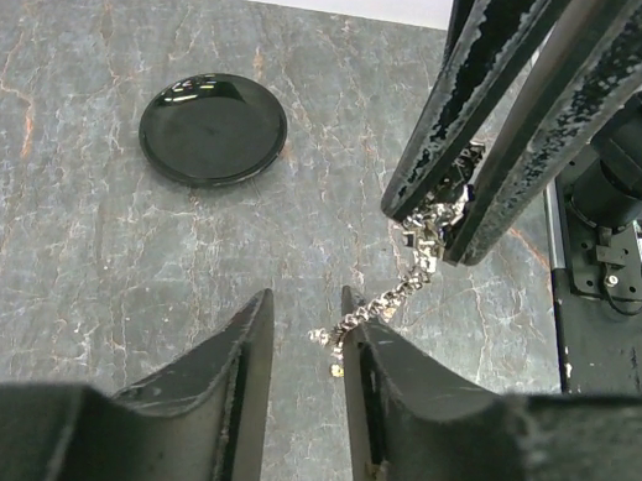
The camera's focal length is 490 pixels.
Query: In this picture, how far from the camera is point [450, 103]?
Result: About 6.7 centimetres
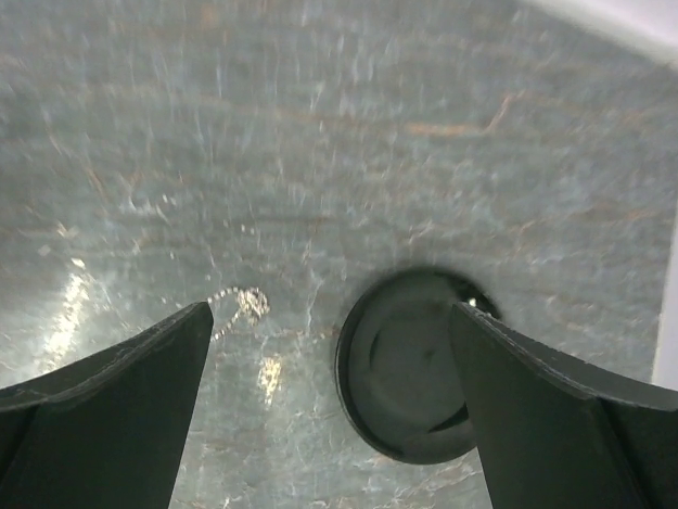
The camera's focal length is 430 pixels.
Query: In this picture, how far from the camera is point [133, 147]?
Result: About 30.9 centimetres
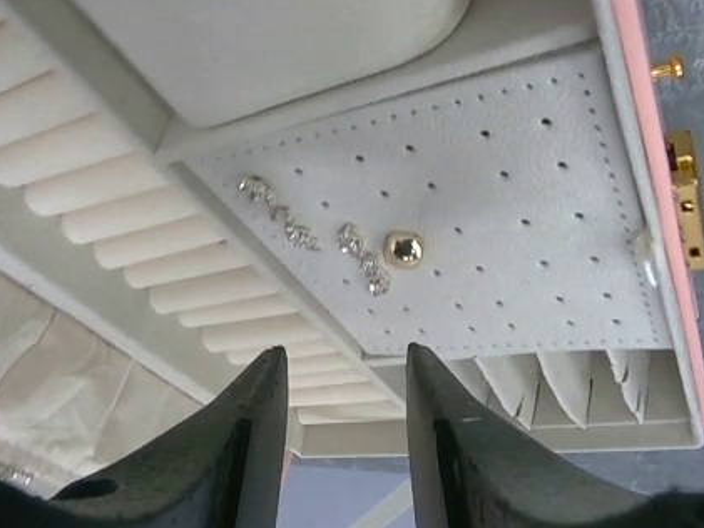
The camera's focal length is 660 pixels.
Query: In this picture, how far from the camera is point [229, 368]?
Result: About 25.9 centimetres
